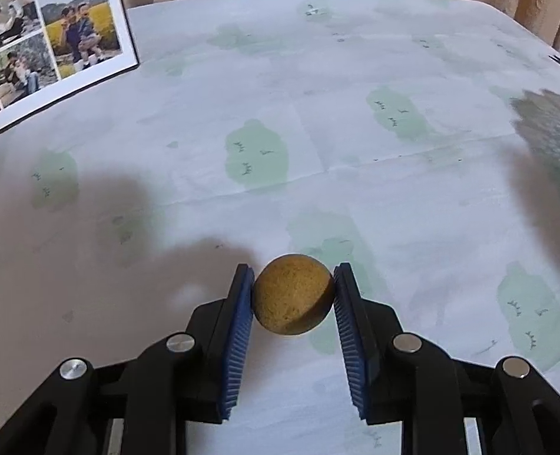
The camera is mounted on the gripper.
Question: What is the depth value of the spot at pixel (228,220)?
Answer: The spot at pixel (228,220) sits about 213 mm away.

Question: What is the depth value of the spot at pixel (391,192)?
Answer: The spot at pixel (391,192) sits about 227 mm away.

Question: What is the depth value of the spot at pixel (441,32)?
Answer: The spot at pixel (441,32) sits about 383 mm away.

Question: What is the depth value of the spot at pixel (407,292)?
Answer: The spot at pixel (407,292) sits about 186 mm away.

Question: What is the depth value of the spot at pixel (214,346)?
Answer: The spot at pixel (214,346) sits about 82 mm away.

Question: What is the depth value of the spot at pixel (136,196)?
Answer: The spot at pixel (136,196) sits about 222 mm away.

